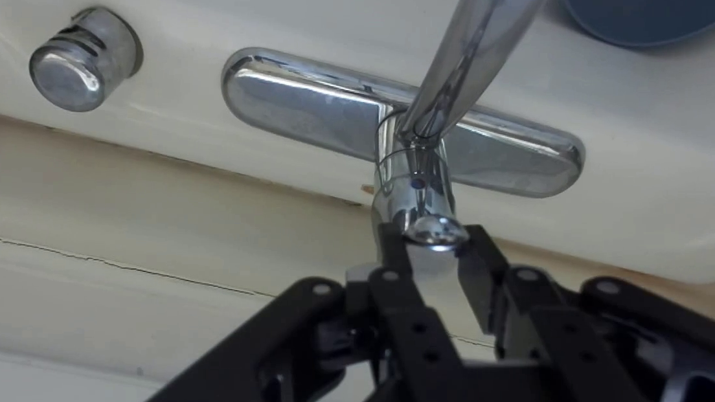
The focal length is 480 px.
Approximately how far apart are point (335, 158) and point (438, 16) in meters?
0.122

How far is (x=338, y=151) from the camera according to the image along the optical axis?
1.131 feet

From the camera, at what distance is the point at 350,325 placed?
0.390 feet

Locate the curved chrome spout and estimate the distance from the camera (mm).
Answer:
(478, 42), 184 mm

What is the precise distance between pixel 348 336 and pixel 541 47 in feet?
1.090

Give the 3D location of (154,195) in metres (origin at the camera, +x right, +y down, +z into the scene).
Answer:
(-0.151, -0.004, 0.349)

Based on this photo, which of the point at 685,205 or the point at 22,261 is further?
the point at 685,205

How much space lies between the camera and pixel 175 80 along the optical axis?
31.5 centimetres

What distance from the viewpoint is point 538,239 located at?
1.273ft

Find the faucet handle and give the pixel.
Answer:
(438, 228)

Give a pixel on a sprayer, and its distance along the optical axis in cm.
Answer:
(80, 63), 25.5 cm

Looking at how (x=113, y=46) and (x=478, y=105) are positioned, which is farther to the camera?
(x=478, y=105)

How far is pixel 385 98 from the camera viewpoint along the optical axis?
31.2 centimetres

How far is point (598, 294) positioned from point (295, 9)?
0.845 ft

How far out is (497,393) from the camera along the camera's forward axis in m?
0.088

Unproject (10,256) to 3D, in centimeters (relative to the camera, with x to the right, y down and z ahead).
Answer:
(-22.0, 3.5, 29.7)

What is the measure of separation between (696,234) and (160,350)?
1.298 ft

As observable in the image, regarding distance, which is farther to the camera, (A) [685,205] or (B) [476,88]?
(A) [685,205]

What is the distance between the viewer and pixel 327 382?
12.0 cm

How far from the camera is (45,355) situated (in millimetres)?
265
